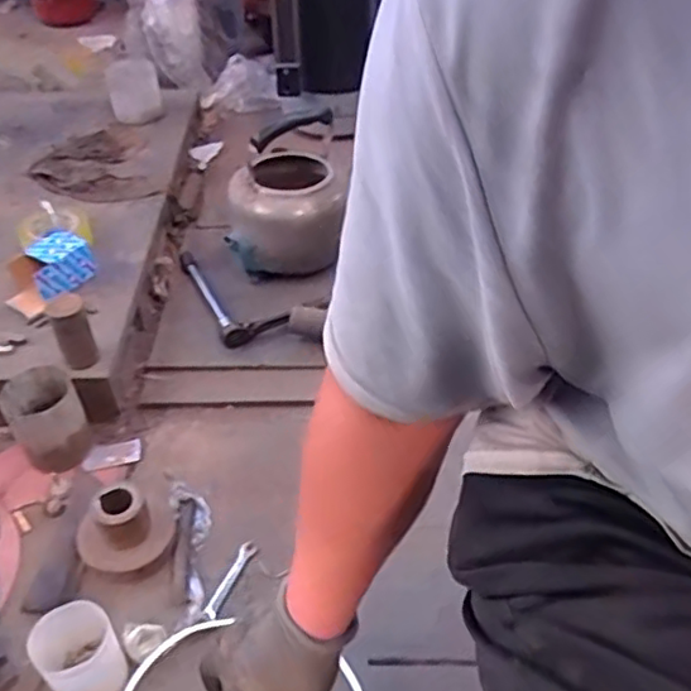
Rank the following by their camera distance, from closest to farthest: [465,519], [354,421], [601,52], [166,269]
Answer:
[601,52] < [465,519] < [354,421] < [166,269]

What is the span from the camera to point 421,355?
1.180ft

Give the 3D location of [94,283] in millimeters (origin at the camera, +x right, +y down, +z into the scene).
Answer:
(-416, -103, 1199)

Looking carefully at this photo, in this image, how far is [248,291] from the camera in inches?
51.06

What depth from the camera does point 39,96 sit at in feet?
6.086

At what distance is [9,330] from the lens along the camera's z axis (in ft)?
3.659

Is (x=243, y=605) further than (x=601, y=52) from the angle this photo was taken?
Yes

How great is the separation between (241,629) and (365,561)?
16.9 centimetres

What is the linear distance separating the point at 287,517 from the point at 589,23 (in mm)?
829

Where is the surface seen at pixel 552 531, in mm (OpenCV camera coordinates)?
(103, 92, 360)

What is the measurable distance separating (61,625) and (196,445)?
1.111ft

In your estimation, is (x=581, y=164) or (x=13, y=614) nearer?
(x=581, y=164)

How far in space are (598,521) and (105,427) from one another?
87.9cm

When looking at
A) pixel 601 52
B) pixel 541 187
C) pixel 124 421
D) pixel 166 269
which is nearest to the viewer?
pixel 601 52

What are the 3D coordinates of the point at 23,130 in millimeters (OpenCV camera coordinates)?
(-745, -496, 1671)

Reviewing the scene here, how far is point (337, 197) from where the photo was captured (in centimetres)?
121.5

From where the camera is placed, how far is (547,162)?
8.70 inches

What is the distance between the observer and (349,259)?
356 mm

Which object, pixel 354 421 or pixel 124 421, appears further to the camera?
pixel 124 421

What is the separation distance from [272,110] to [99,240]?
0.771 metres

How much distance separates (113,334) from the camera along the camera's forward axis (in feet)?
3.857

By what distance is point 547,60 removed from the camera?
8.03 inches

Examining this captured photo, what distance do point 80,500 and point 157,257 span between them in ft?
1.723
